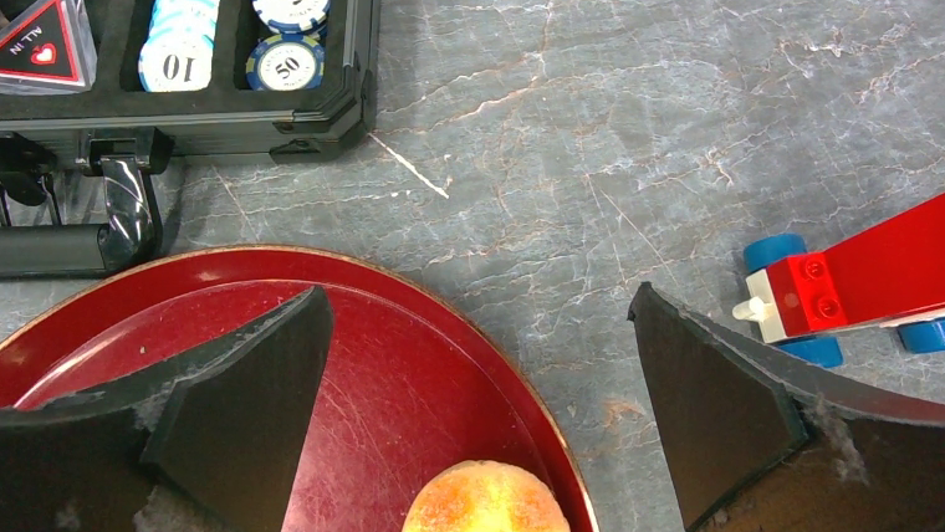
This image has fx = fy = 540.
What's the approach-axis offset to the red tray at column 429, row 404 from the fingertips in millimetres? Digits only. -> 15
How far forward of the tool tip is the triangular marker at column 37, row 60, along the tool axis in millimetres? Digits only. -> 141
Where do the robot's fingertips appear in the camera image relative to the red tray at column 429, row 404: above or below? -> above
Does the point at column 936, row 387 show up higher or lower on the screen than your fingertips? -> lower
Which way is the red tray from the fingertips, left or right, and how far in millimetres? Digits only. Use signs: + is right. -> -25
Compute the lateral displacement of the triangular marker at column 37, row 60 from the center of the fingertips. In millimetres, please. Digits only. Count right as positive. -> -209
